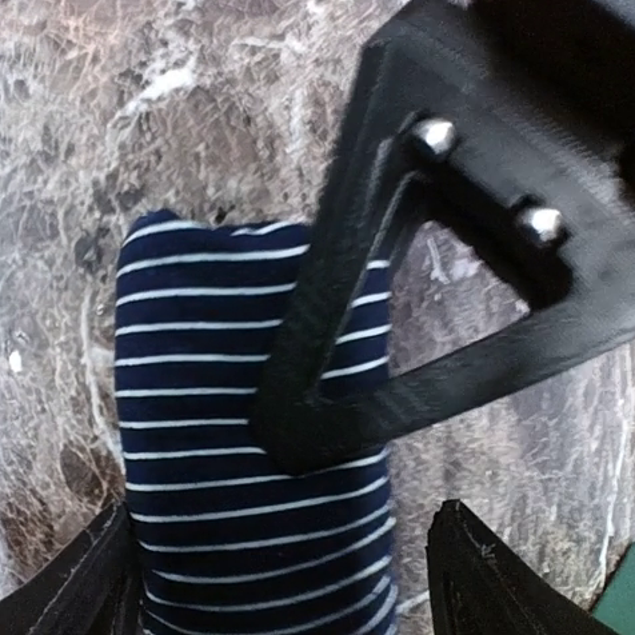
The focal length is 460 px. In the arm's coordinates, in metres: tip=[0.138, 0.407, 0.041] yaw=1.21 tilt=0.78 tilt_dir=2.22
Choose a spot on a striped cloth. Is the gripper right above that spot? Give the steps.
Striped cloth: pixel (254, 548)
Where the gripper would land: (283, 546)
Gap right in the image: about -0.013 m
Gap up in the image: about 0.006 m
Image right, in the arm's axes = (cos(yaw), sin(yaw)) = (cos(1.21), sin(1.21)) = (0.353, 0.936)
Image up, in the arm's axes = (-sin(yaw), cos(yaw)) = (-0.936, 0.353)
Move = gap right * image right + gap up * image up = -0.013 * (0.353, 0.936) + 0.006 * (-0.936, 0.353) = (-0.010, -0.010) m
Target = tip + move = (0.138, 0.407) + (-0.010, -0.010) = (0.128, 0.397) m
Distance to move = sqrt((-0.010)^2 + (-0.010)^2) = 0.014 m
Lined up (within 0.02 m)? 0.014 < 0.02, so yes
